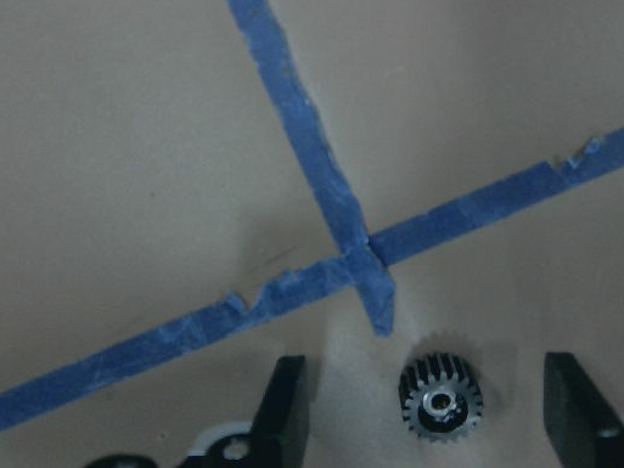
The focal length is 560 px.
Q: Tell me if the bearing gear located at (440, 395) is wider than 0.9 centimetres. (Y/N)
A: Y
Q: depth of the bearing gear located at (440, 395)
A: Depth: 15.3 centimetres.
